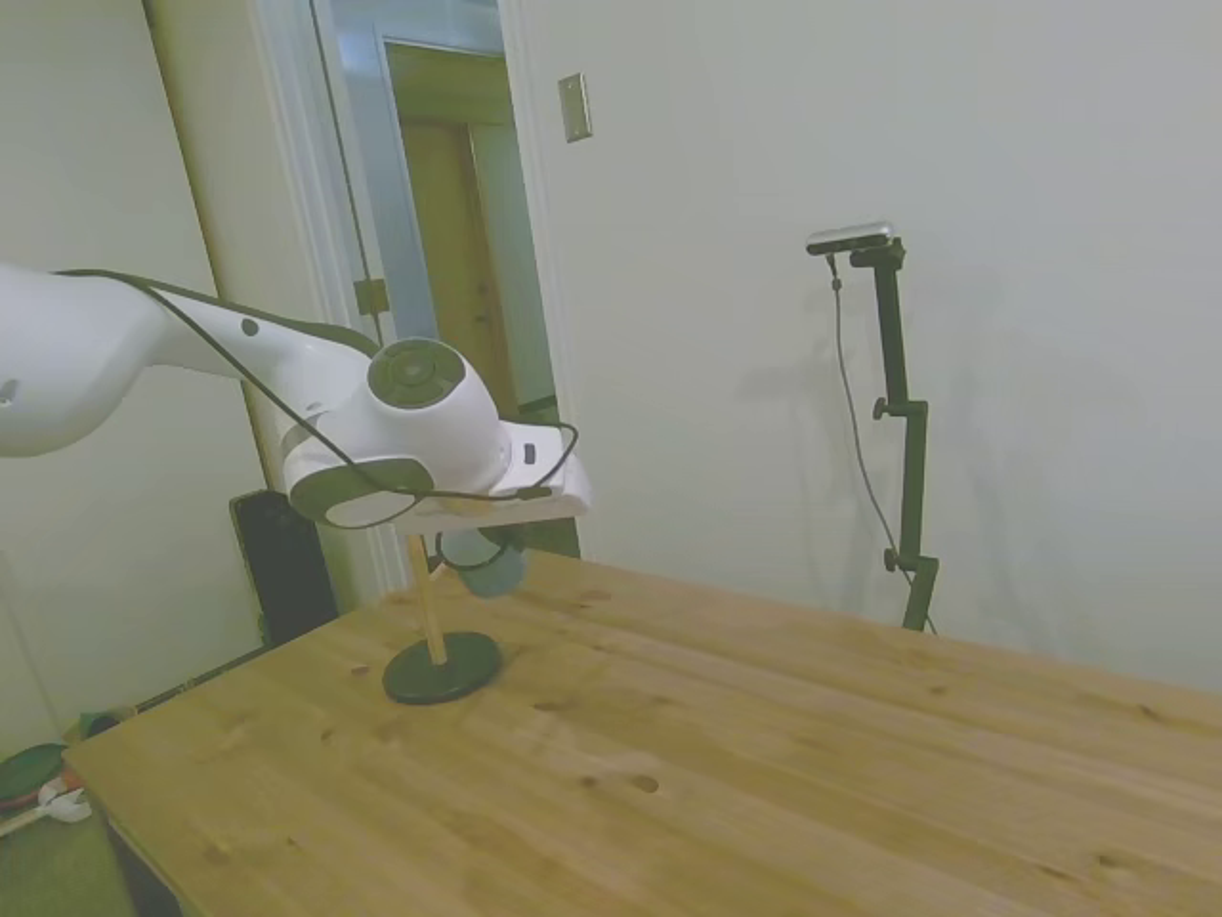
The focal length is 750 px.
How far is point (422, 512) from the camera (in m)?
0.740
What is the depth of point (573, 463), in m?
0.721
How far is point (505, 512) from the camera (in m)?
0.746
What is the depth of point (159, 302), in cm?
51.1
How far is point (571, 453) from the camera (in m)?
0.724
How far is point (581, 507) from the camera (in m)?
0.740
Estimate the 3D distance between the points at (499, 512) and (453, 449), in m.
0.166
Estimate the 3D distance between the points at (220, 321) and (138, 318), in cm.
8.1
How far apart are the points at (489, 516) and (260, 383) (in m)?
0.244
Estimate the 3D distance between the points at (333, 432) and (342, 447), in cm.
1.4
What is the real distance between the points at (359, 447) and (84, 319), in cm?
19.0
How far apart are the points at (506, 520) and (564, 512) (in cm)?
5.9
